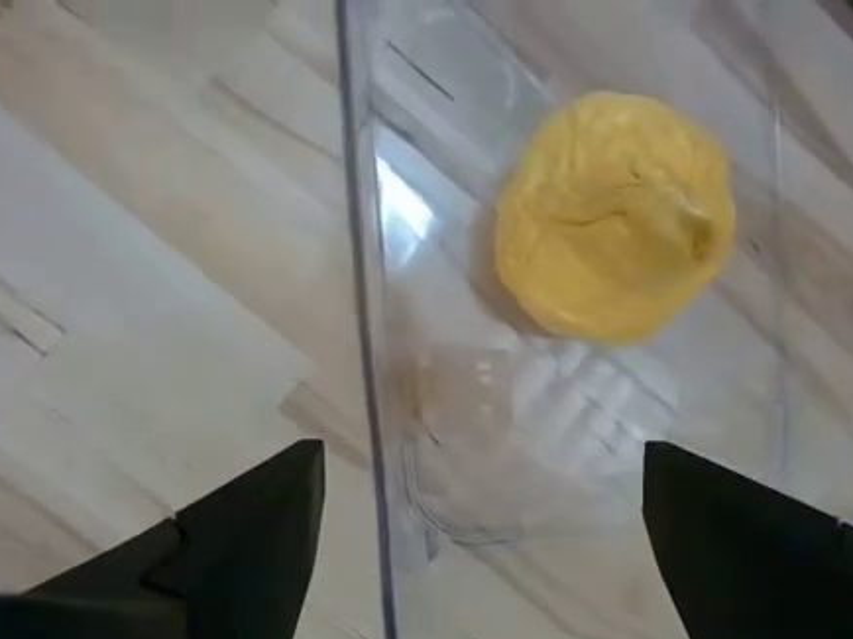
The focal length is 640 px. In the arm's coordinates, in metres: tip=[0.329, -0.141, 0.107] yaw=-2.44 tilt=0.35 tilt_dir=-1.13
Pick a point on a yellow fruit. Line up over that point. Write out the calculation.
Yellow fruit: pixel (616, 217)
Going straight down, the gripper lands at: (422, 401)
Offset right in the picture ≈ 0.044 m
Offset up in the picture ≈ 0.054 m
Picture right, in the arm's axes = (cos(yaw), sin(yaw)) = (cos(-2.44), sin(-2.44)) = (-0.764, -0.645)
Picture up, in the arm's axes = (-sin(yaw), cos(yaw)) = (0.645, -0.764)
Move = offset right × picture right + offset up × picture up = 0.044 × (-0.764, -0.645) + 0.054 × (0.645, -0.764) = (0.001, -0.070) m
Goal = tip + move = (0.329, -0.141) + (0.001, -0.070) = (0.330, -0.211) m
Length of the move = √(0.001² + (-0.070)²) = 0.070 m
Lined up before the move (within 0.02 m)? 0.070 ≥ 0.02, so no
